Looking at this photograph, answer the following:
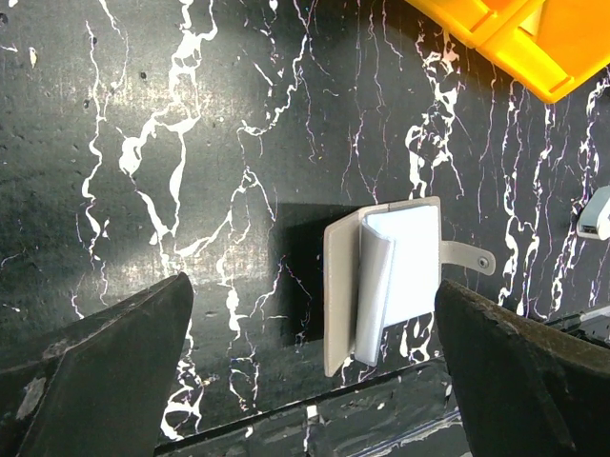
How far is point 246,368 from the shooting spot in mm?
290

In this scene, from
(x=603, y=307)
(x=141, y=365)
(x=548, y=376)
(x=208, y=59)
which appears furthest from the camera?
(x=603, y=307)

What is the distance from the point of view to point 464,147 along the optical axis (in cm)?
37.1

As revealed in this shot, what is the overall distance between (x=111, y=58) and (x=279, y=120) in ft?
0.34

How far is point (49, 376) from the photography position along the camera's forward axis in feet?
0.23

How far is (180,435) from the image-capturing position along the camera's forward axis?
273 mm

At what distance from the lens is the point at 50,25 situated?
207mm

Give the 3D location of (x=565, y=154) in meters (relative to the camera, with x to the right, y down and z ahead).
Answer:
(0.298, -0.084, 0.459)

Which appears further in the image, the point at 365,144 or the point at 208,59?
the point at 365,144

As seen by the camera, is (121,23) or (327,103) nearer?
(121,23)

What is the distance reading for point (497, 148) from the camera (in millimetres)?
394

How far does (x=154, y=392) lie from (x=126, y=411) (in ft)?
0.06

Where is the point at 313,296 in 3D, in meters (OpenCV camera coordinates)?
(0.006, 0.051, 0.310)

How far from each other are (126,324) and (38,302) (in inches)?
6.17

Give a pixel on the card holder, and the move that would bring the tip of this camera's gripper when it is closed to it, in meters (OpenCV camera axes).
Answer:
(387, 280), offset (0.052, 0.015, 0.119)

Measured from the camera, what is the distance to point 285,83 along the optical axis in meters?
0.27

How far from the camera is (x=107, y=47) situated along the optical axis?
0.22 meters

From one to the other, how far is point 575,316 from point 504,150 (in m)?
0.28
